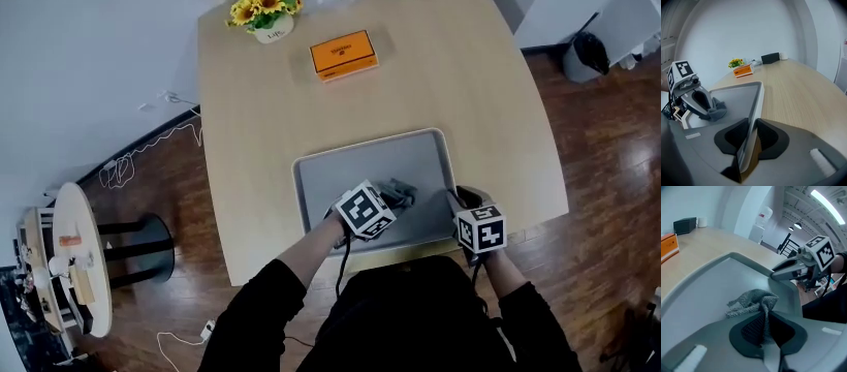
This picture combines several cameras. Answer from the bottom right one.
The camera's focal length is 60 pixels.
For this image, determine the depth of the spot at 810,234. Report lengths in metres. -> 2.788 m.
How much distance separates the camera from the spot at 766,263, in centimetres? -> Around 27.9 cm.
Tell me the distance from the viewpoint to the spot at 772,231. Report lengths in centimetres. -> About 340.6 cm.
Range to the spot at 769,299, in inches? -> It's roughly 4.2 in from the lens.
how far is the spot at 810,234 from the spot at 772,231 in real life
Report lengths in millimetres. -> About 2802 mm apart.
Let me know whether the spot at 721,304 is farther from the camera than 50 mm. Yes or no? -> yes
